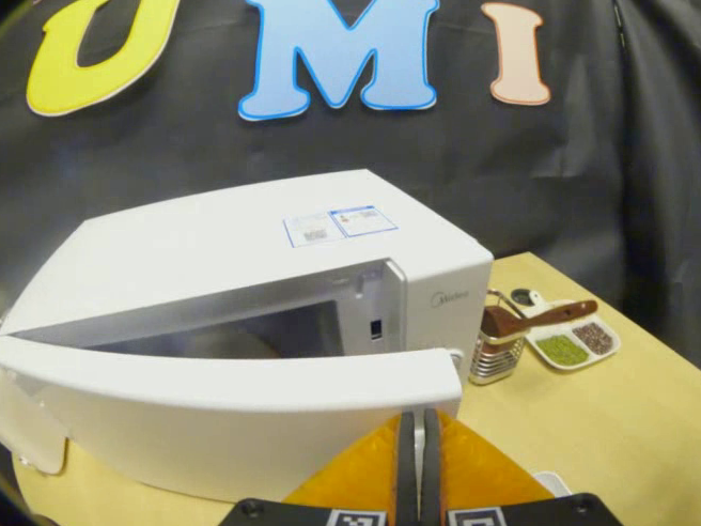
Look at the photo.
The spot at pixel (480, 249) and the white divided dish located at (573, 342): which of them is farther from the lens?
The white divided dish located at (573, 342).
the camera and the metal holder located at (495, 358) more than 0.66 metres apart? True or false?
False.
